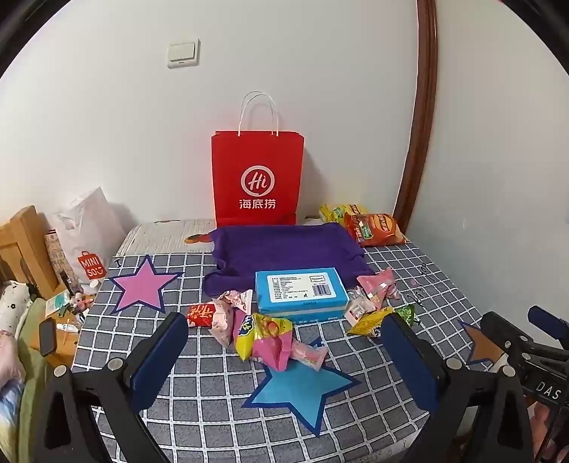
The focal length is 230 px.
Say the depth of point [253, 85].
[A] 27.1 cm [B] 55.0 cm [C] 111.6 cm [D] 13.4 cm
B
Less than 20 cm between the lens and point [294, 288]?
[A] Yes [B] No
B
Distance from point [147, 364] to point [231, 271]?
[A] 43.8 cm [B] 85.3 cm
A
